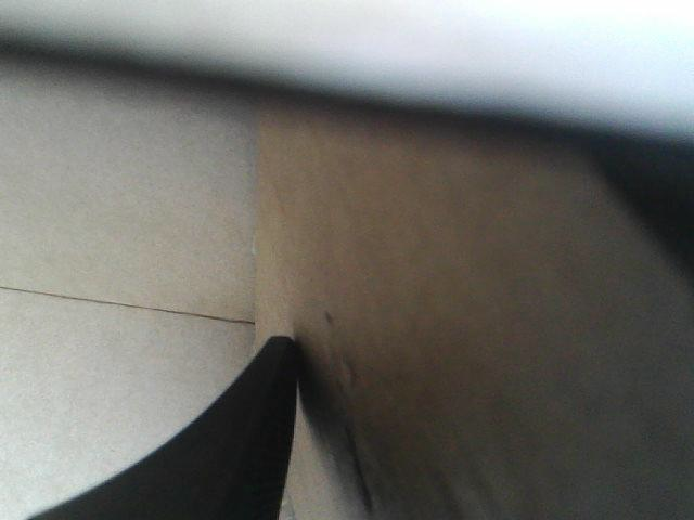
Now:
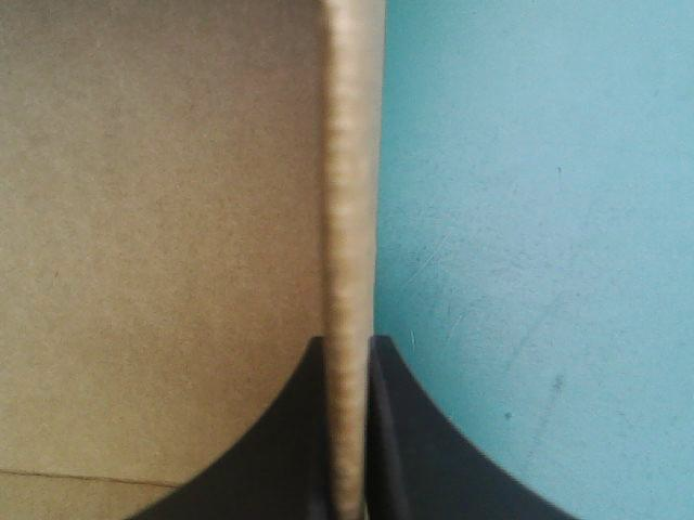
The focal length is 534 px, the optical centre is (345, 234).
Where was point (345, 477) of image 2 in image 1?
moved
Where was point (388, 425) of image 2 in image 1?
on the gripper
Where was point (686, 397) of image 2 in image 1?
out of view
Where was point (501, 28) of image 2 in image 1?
out of view
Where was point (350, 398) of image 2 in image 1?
moved
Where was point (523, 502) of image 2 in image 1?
on the gripper
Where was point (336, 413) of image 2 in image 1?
on the gripper
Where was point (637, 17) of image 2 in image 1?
out of view
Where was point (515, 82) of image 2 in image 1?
out of view
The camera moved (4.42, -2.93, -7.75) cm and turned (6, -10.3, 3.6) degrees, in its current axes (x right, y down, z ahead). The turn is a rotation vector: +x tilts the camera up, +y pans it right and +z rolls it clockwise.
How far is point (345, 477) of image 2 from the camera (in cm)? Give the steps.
Same point in image 1: it moved, so can't triangulate
Estimated depth ≈ 8.6 cm
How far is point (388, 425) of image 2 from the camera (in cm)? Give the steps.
Same point in image 1: it moves with the camera, so can't triangulate
Estimated depth ≈ 8.3 cm
